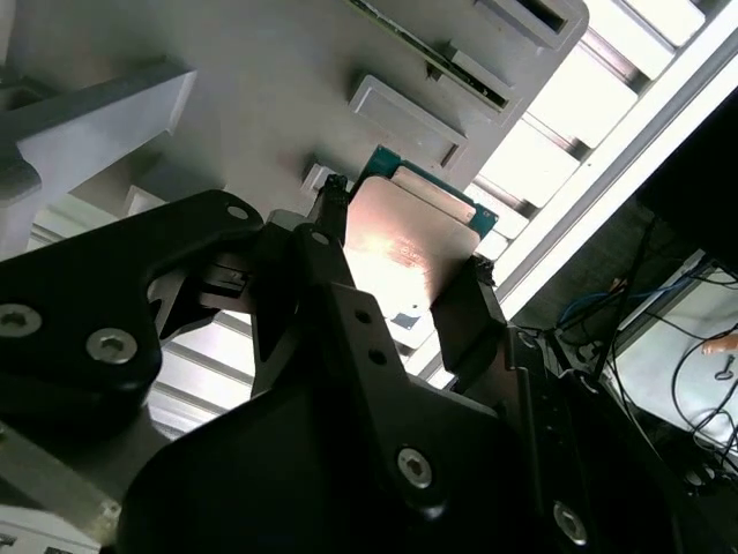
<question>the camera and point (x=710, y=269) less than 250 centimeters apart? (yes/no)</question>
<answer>yes</answer>
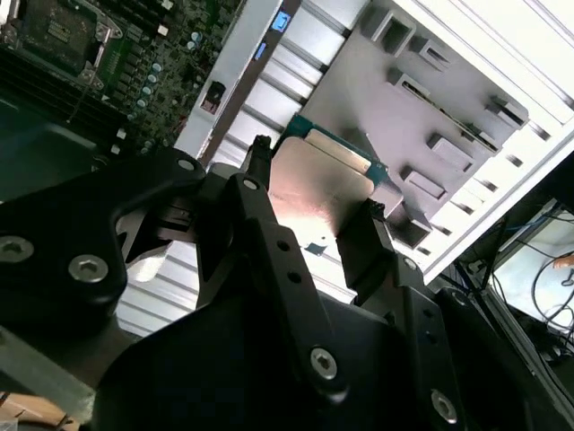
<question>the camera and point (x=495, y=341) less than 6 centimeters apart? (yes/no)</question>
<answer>no</answer>
